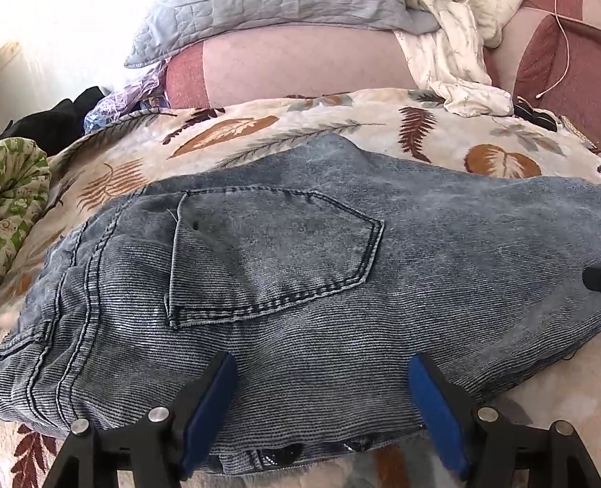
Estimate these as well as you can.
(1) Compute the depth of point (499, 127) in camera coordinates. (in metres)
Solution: 0.402 m
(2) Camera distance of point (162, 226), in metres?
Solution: 0.157 m
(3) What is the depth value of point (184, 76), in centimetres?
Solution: 50.6 cm
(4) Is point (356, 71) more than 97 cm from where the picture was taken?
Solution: nope
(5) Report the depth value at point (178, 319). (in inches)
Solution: 4.7 in
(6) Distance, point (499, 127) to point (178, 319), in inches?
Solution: 21.8 in
